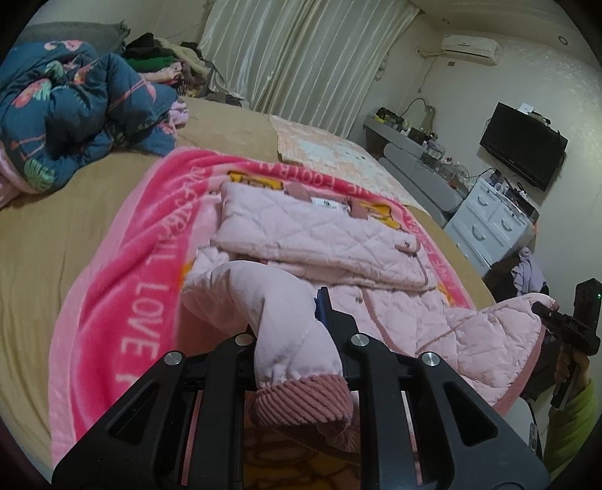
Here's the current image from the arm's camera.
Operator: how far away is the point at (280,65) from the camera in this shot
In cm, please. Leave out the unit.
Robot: 205
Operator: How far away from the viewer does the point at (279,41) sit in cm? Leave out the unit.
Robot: 183
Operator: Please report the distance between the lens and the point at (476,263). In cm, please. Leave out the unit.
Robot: 127
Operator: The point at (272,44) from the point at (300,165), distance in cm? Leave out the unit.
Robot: 212
